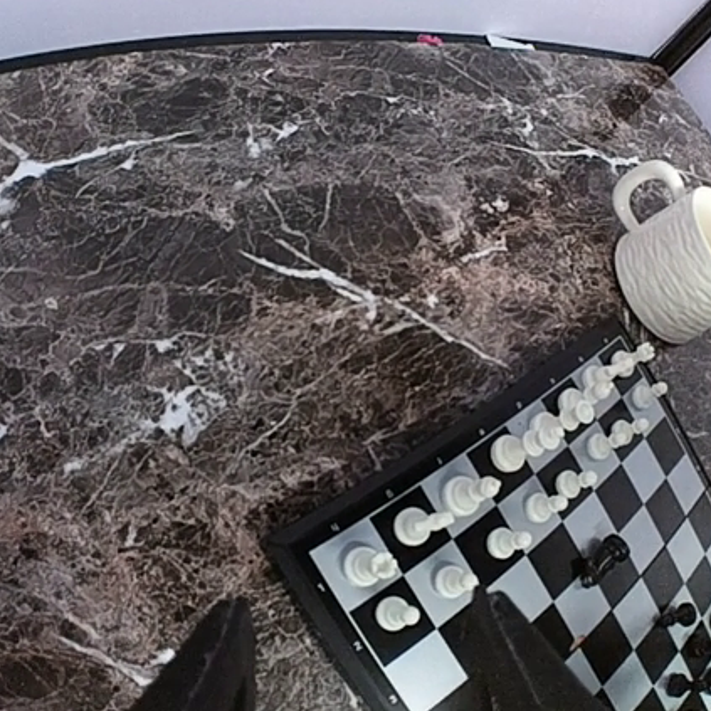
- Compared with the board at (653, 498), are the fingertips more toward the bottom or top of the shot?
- bottom
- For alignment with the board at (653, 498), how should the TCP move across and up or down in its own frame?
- 18.9 cm right, then 14.7 cm down
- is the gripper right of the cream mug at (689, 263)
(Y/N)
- N
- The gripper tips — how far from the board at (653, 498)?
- 30.0 cm
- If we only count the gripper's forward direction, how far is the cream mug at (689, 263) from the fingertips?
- 27.4 cm
